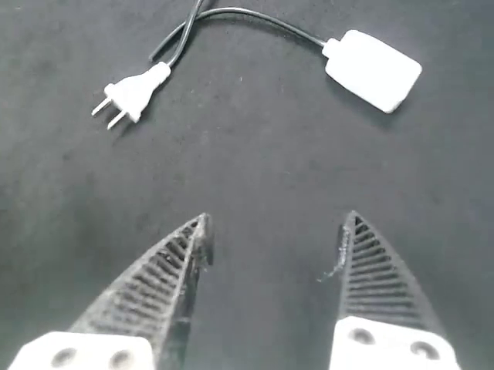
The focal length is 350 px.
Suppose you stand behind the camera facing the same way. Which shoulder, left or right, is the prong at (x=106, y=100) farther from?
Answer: Right
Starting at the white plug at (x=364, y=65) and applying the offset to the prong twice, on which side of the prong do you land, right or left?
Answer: Left
